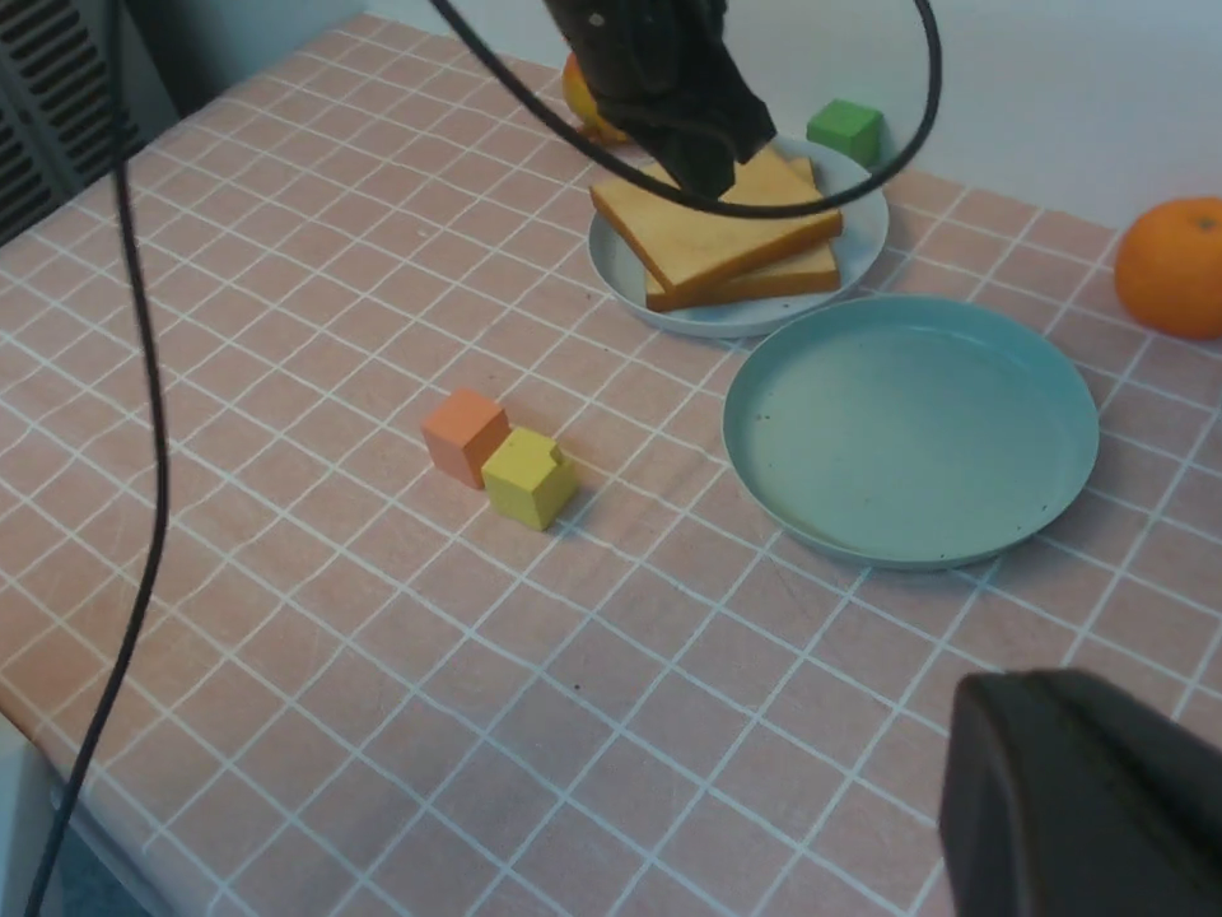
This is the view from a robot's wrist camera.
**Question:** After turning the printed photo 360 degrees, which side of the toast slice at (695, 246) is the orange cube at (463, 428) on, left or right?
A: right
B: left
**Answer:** B

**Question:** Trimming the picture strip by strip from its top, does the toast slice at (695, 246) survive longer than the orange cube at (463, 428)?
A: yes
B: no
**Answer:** B

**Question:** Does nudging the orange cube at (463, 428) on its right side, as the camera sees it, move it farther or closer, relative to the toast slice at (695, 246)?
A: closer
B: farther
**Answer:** B

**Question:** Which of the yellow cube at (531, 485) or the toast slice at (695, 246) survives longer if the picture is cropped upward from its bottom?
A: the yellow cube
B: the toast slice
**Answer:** B

